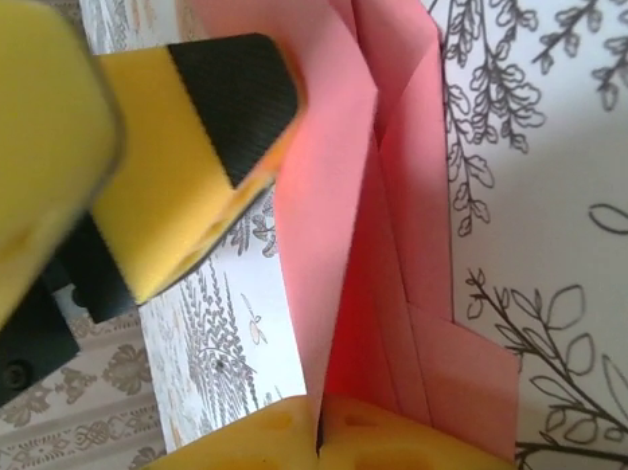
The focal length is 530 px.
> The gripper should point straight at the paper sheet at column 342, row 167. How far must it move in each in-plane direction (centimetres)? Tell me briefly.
Roughly 0.3 cm right and 4.5 cm up.
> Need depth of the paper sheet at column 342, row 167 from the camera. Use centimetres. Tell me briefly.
Roughly 7.9 cm from the viewpoint.
